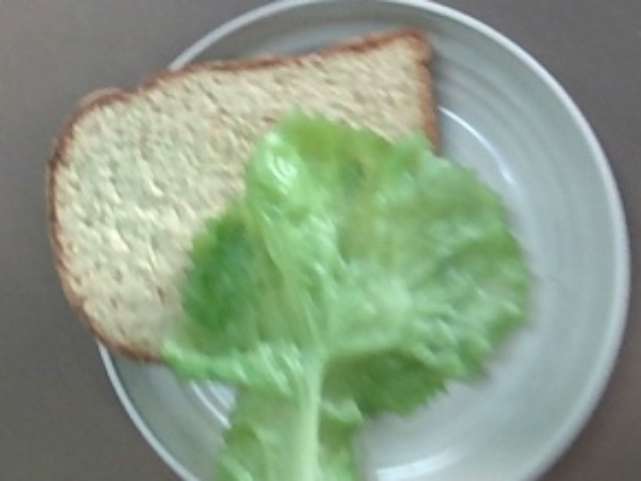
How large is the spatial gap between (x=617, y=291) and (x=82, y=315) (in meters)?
0.187

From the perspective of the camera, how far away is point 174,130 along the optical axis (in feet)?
0.999

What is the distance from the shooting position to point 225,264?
303mm

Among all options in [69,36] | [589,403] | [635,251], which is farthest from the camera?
[69,36]

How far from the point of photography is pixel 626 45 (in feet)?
1.008

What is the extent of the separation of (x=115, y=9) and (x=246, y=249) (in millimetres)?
129

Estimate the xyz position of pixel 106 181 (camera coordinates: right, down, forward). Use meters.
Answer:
(-0.075, -0.021, 0.308)

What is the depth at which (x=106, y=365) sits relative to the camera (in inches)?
12.91

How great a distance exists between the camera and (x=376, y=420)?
32.7 centimetres

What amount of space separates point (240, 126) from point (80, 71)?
9.7cm

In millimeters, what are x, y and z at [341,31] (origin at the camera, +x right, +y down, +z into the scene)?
(8, -76, 309)

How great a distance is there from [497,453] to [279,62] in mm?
159

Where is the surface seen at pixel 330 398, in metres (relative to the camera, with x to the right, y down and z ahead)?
(0.004, 0.054, 0.295)

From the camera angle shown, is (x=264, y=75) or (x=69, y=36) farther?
(x=69, y=36)

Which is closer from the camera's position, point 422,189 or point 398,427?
point 422,189

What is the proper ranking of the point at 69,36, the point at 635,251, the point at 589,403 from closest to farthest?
1. the point at 589,403
2. the point at 635,251
3. the point at 69,36

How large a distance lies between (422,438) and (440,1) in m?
0.167

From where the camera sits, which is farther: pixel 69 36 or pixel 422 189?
pixel 69 36

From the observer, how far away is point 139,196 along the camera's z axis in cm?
30.8

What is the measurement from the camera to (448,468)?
308 mm

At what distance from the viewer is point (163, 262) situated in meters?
0.308

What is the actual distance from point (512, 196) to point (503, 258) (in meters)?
0.026

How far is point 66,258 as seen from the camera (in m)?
0.311
